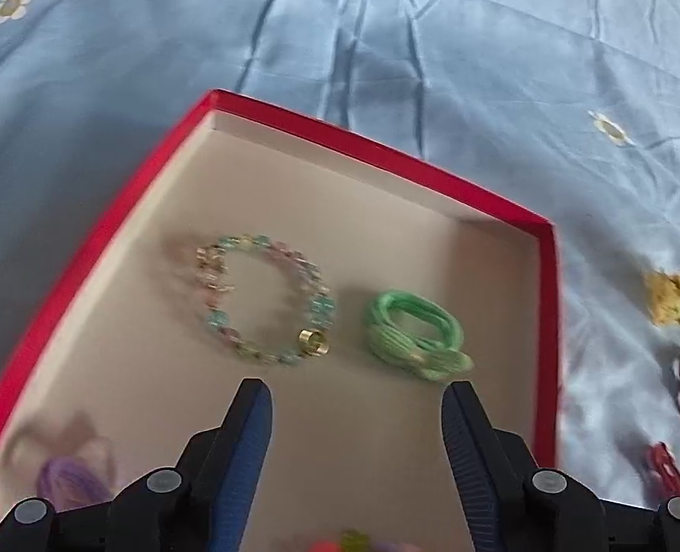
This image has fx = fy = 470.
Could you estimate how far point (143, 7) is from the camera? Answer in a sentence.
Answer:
Point (143, 7) has a depth from the camera of 33.7 centimeters.
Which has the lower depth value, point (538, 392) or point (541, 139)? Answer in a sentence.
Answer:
Between point (538, 392) and point (541, 139), the lens is nearest to point (538, 392).
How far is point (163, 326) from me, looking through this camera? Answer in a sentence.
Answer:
The z-distance from the camera to point (163, 326) is 19.1 centimeters.
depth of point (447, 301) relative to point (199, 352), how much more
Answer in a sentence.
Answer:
In this image, point (447, 301) is behind point (199, 352) by roughly 4.7 centimeters.
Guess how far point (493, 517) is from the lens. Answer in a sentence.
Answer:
The z-distance from the camera to point (493, 517) is 7.1 centimeters.
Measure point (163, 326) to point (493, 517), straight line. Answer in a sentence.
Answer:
In the real scene, point (163, 326) and point (493, 517) are separated by 15.9 centimeters, point to point.
